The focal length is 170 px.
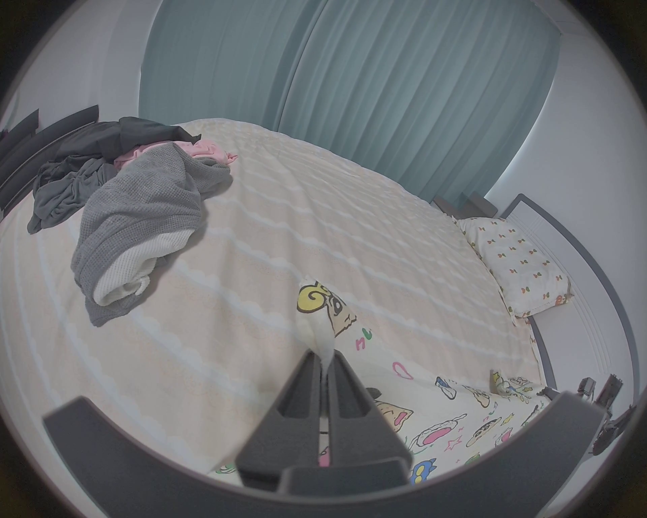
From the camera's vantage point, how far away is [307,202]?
37.4 centimetres

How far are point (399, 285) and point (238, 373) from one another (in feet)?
0.907

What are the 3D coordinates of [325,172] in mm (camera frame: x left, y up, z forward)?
(-12, 308, 585)

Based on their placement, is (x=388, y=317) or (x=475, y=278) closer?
(x=388, y=317)

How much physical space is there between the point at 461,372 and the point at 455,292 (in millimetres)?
213

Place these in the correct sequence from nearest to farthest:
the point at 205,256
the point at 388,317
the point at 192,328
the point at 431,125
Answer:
the point at 192,328
the point at 205,256
the point at 388,317
the point at 431,125

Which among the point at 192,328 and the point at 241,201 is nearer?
the point at 192,328

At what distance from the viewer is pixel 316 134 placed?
41.40 inches

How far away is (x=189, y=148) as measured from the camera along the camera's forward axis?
28.0cm

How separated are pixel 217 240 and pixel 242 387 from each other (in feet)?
0.608

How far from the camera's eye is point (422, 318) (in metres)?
0.261

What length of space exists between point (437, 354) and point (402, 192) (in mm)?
829

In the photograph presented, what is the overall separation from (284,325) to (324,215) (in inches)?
10.05

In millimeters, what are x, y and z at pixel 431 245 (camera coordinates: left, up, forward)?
(-338, 43, 486)

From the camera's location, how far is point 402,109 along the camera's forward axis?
0.846 m

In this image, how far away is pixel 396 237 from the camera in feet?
1.402

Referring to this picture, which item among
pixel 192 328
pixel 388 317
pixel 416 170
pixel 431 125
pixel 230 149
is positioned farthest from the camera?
pixel 416 170

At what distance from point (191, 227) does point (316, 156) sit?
0.660 meters

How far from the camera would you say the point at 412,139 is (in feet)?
3.159

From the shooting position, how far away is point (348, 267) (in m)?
0.281

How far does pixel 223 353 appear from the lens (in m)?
0.138

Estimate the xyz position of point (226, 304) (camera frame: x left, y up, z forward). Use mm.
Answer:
(102, -49, 170)
